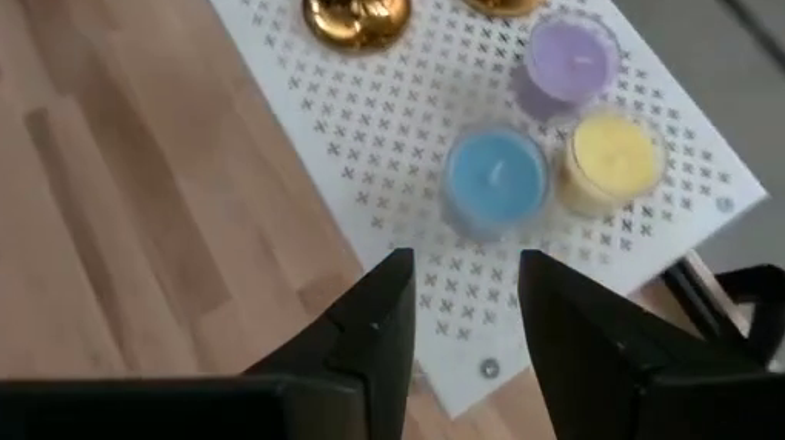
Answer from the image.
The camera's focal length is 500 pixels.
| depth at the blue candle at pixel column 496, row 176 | 0.245 m |
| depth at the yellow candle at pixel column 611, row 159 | 0.251 m |
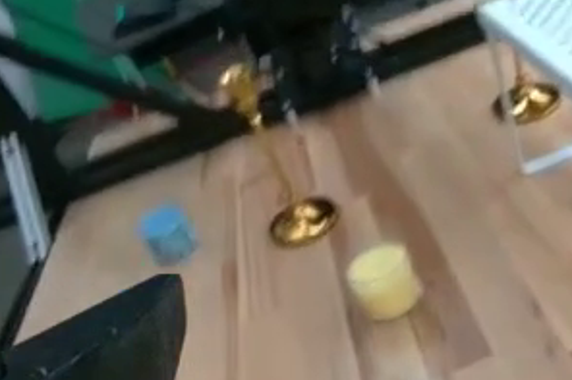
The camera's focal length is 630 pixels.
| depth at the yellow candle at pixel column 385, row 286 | 0.440 m |
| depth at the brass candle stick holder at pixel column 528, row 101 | 0.630 m |
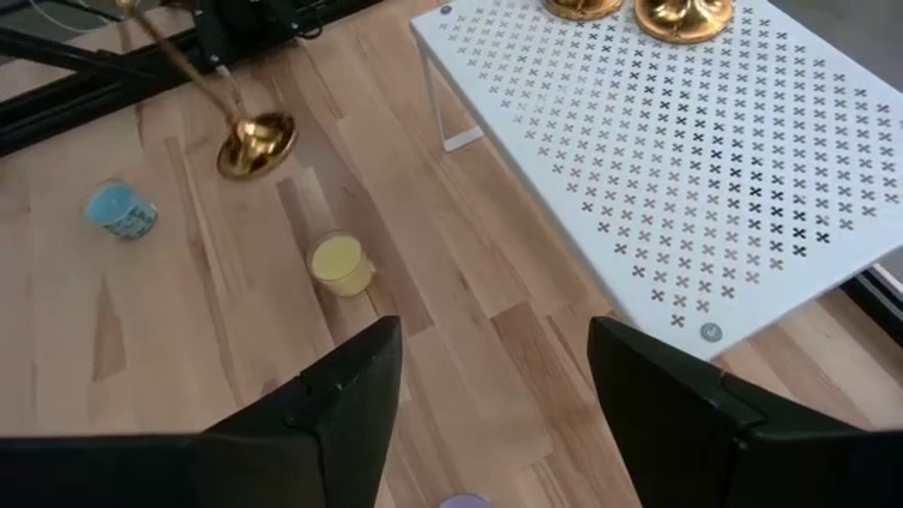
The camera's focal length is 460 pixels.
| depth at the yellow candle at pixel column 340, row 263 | 0.399 m |
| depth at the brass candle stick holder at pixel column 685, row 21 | 0.319 m |
